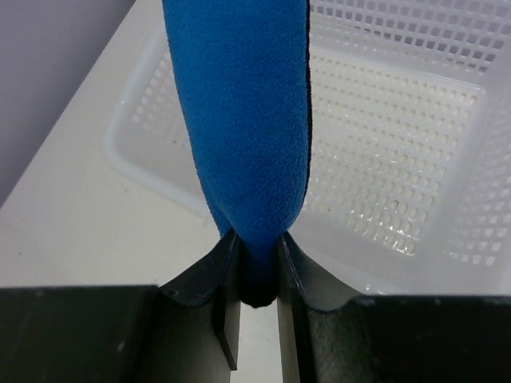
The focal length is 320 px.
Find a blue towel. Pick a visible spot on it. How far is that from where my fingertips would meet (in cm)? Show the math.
Where the fingertips would meet: at (259, 234), depth ≈ 14.9 cm
Blue towel: at (240, 51), depth ≈ 9.5 cm
Forward = object depth - fingertip depth = 9.5 - 14.9 = -5.4 cm
Right of the fingertips ≈ -0.5 cm
Down from the fingertips ≈ -6.2 cm
Straight-line distance = √(forward² + right² + down²) = √((-5.4)² + (-0.5)² + (-6.2)²) = 8.2 cm
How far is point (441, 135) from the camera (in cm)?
31.2
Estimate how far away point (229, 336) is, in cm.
8.7
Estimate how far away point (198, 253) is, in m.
0.358
